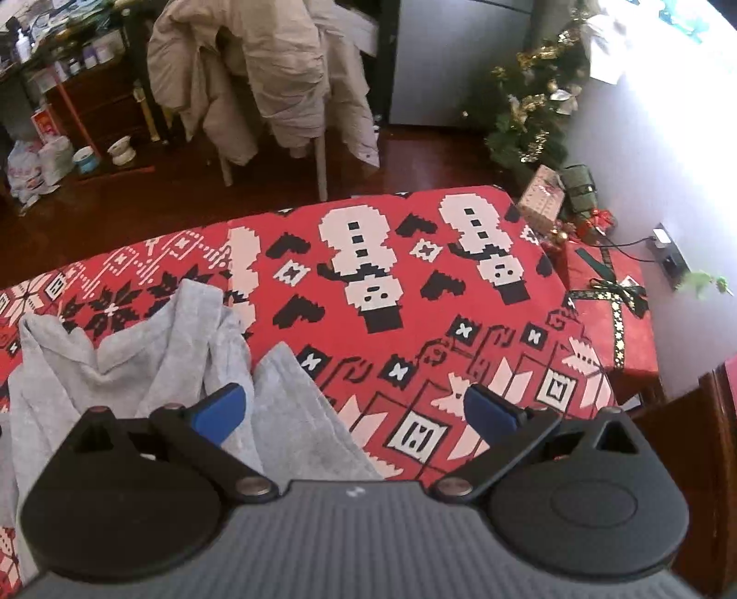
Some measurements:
What's the difference between how far the spot at (143, 267) is and how far the grey garment at (138, 360) is from the camera?
(a) 7 cm
(b) 5 cm
(a) 7 cm
For this image, determine the depth of the blanket at (461, 300).
(a) 60 cm
(b) 30 cm
(c) 243 cm
(d) 121 cm
(b) 30 cm
How far is the spot at (353, 68) from me, looking through this camera?
(a) 70 cm
(b) 420 cm
(c) 231 cm
(d) 127 cm
(a) 70 cm
